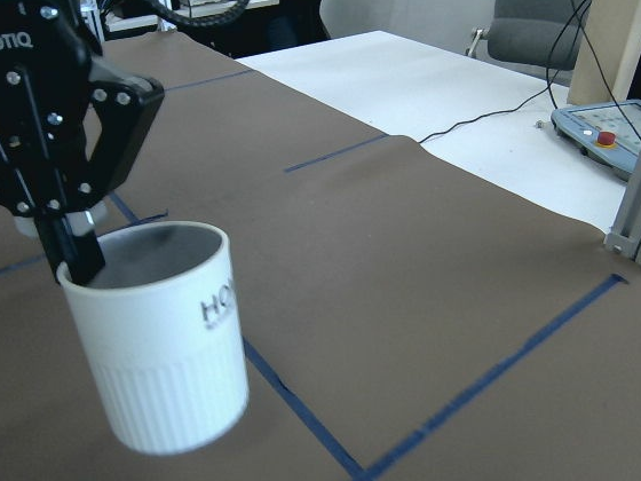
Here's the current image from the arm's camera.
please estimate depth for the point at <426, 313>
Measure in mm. 493 mm
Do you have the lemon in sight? no
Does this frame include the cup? yes
